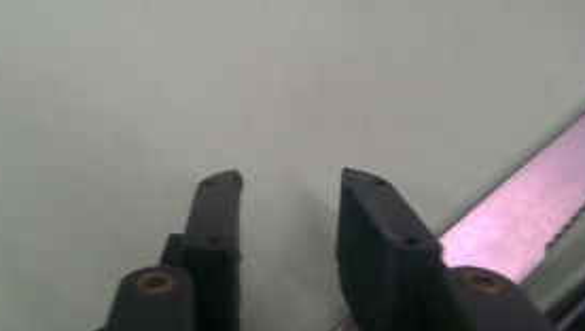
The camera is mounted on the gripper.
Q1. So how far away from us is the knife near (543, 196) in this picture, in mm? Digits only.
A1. 126

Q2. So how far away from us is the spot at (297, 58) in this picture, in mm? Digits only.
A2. 141

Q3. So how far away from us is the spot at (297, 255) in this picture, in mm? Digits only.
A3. 127

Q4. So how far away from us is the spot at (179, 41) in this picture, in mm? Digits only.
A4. 144

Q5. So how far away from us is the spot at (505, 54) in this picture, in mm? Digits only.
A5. 138

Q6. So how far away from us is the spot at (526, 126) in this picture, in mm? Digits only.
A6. 132

